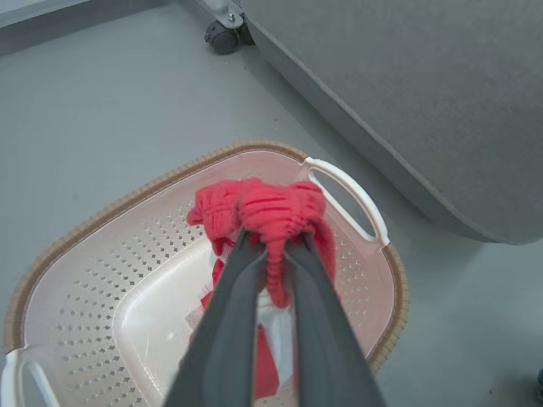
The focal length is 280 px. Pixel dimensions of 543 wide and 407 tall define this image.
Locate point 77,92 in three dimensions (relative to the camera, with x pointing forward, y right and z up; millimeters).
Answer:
(460, -336, 194)

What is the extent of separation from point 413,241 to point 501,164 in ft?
0.657

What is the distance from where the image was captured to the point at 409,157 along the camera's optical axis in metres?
0.342

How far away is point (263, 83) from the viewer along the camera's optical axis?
52.8cm

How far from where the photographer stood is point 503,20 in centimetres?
21.2

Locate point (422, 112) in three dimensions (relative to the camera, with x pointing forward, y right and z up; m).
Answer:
(0.296, 0.164, 0.099)

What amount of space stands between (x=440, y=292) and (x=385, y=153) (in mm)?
225

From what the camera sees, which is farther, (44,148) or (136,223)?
(44,148)

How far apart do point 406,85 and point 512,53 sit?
0.303 ft

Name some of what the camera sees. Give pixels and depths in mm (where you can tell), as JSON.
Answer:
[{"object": "red garment", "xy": [266, 206]}, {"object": "basket", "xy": [90, 294], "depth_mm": 266}]

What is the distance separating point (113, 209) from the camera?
236mm

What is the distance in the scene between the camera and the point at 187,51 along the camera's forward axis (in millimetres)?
537

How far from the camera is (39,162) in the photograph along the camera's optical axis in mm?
401

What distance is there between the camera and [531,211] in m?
0.275

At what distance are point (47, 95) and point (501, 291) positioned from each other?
0.810 m

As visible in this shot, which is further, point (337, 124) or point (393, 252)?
point (337, 124)

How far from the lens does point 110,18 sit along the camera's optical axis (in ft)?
1.780

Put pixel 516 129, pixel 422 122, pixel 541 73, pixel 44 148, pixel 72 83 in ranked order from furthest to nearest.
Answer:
pixel 72 83
pixel 44 148
pixel 422 122
pixel 516 129
pixel 541 73
